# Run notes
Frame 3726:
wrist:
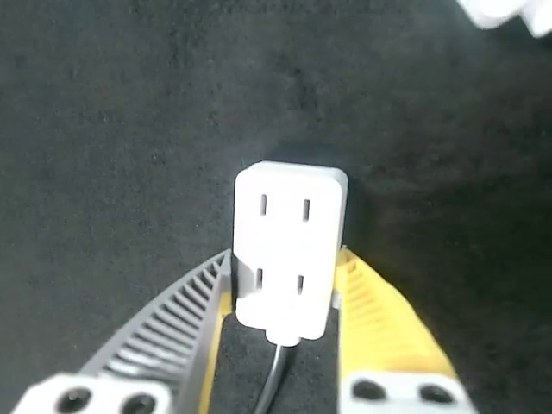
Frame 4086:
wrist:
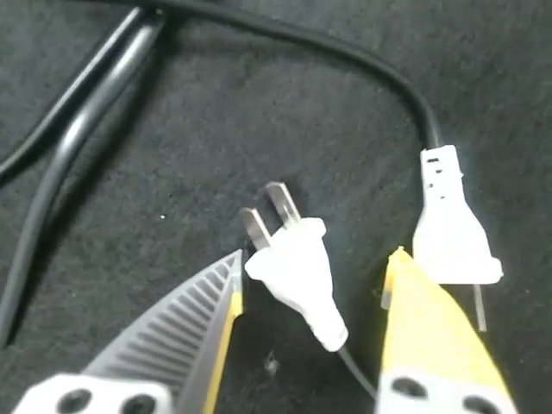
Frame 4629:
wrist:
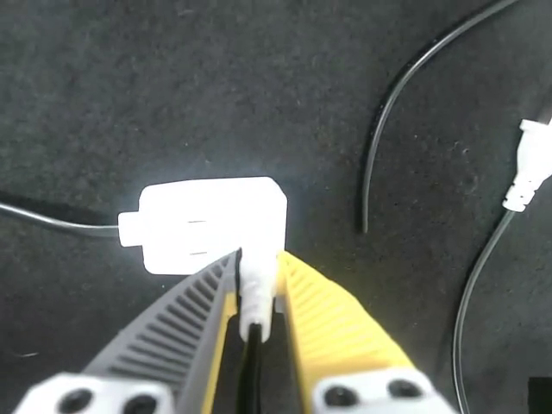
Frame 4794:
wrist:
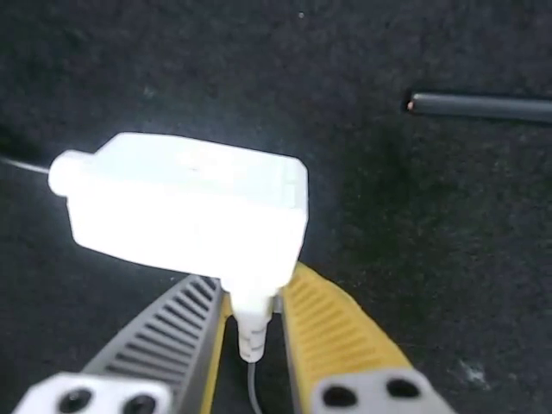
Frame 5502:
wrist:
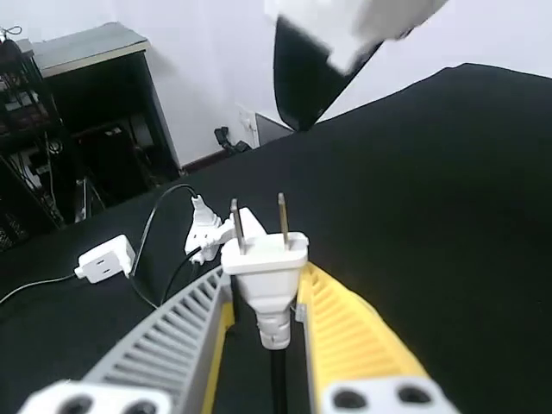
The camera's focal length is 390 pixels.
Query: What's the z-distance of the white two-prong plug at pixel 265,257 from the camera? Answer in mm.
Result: ~120 millimeters
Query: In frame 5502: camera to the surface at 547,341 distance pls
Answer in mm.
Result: ~282 millimeters
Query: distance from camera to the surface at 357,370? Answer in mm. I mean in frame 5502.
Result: ~84 millimeters
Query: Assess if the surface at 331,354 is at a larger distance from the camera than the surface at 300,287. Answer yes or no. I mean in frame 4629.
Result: no
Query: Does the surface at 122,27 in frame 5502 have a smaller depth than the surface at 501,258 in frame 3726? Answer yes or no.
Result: no
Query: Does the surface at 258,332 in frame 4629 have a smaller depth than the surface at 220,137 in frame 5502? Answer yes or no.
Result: yes
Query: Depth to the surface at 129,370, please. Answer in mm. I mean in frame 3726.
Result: ~82 millimeters
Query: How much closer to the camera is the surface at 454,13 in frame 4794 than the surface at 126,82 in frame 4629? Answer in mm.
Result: 36 millimeters
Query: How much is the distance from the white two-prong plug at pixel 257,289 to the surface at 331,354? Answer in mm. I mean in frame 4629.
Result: ~38 millimeters
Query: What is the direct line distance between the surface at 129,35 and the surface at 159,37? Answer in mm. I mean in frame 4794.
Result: ~7 millimeters
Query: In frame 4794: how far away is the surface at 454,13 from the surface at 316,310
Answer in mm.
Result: ~76 millimeters
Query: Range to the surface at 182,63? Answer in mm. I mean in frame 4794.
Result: ~97 millimeters
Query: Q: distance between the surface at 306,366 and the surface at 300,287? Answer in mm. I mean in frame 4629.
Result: ~30 millimeters
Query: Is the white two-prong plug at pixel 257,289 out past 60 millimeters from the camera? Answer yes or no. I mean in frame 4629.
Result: yes
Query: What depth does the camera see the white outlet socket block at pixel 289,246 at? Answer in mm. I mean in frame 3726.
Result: ~120 millimeters
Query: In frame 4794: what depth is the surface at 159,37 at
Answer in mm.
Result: ~94 millimeters
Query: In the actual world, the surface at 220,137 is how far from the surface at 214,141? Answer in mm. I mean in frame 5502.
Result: ~38 millimeters
